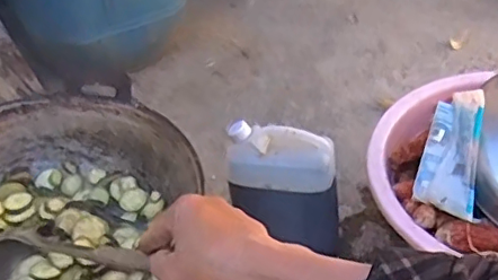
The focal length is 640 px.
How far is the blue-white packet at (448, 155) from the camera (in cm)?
85.8
